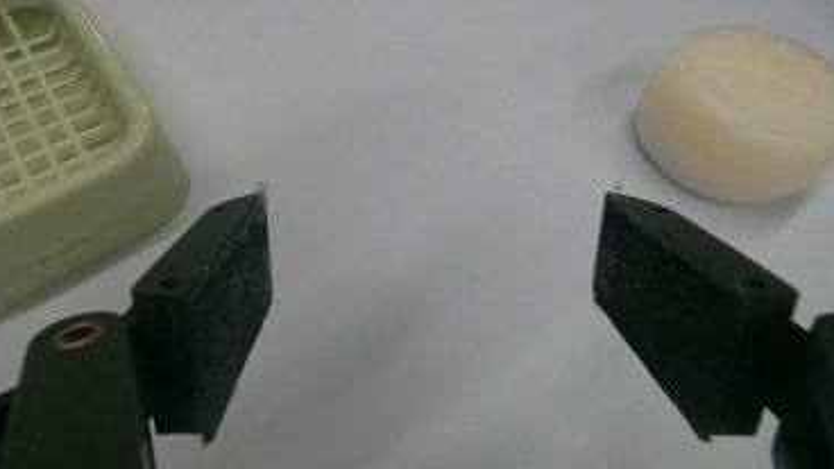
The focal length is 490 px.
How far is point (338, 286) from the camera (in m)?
0.15
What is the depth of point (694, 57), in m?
0.17
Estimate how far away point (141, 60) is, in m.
0.21
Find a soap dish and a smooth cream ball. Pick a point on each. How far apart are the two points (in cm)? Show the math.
Soap dish: at (7, 89), depth ≈ 17.4 cm
Smooth cream ball: at (749, 109), depth ≈ 16.0 cm
Difference in the image plane ≈ 25.4 cm
Depth difference = 17.4 − 16.0 = 1.4 cm
Straight-line distance = √(difference in the image plane² + depth difference²) = √(25.4² + 1.4²) = 25.4 cm
